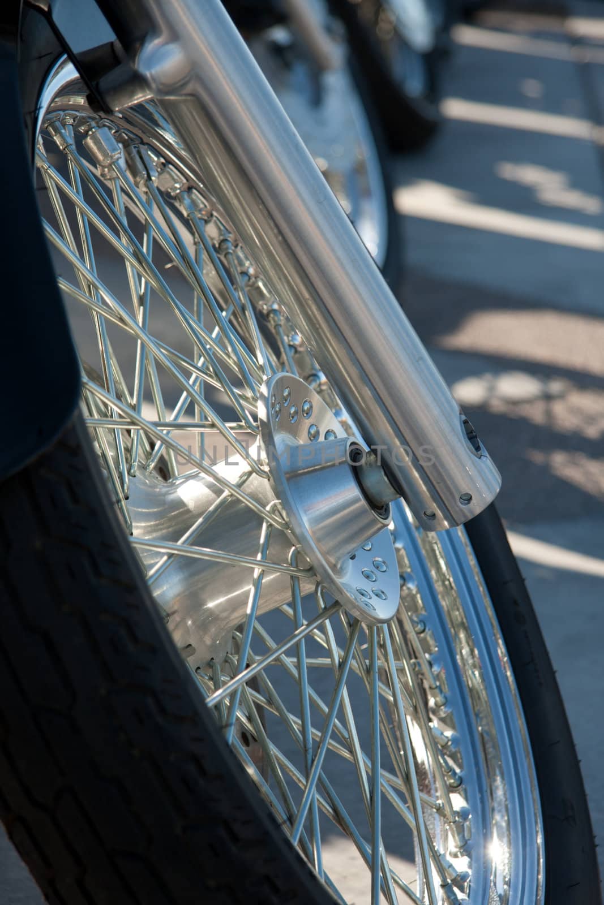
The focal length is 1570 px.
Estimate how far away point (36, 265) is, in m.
0.53
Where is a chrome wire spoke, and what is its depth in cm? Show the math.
Location: (306, 719)
Edge pixels: (292, 550), (320, 876)
Size in the image = sqrt((320 - 292)**2 + (876 - 550)**2) = 327 px
Physical size ~ 14.1 cm
Distance = focal length * physical size / size in the image = 1570 * 14.1 / 327 = 67.7 cm
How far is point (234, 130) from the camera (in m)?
0.59
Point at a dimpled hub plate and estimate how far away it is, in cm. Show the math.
Location: (368, 559)
Edge pixels: (271, 378), (380, 622)
Size in the image = sqrt((380 - 271)**2 + (622 - 378)**2) = 267 px
Physical size ~ 11.5 cm
Distance = focal length * physical size / size in the image = 1570 * 11.5 / 267 = 67.6 cm
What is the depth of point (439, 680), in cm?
80.4
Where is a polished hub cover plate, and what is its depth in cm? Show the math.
Location: (328, 499)
Edge pixels: (273, 375), (382, 622)
Size in the image = sqrt((382 - 273)**2 + (622 - 375)**2) = 270 px
Physical size ~ 11.4 cm
Distance = focal length * physical size / size in the image = 1570 * 11.4 / 270 = 66.3 cm
